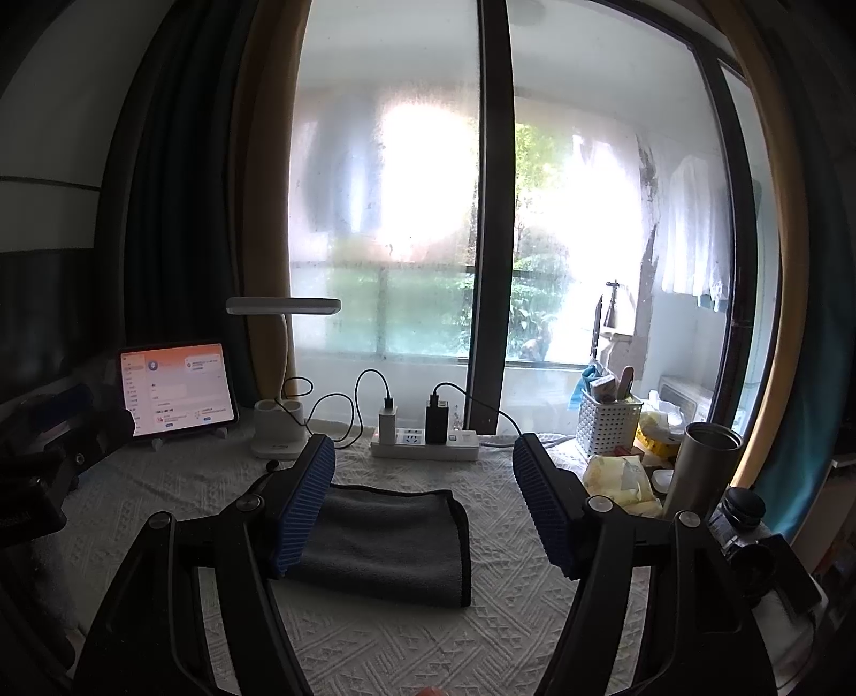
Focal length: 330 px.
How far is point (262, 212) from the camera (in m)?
0.53
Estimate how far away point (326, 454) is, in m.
0.11
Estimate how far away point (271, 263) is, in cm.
55.4
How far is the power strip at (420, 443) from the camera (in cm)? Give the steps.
True size: about 18.9 cm
Edges: (370, 442), (479, 446)
Size in pixels = sqrt((479 - 370)^2 + (446 - 442)^2) = 109 px
Distance from the camera = focal length * true size / size in pixels = 330 * 18.9 / 109 = 57.2 cm
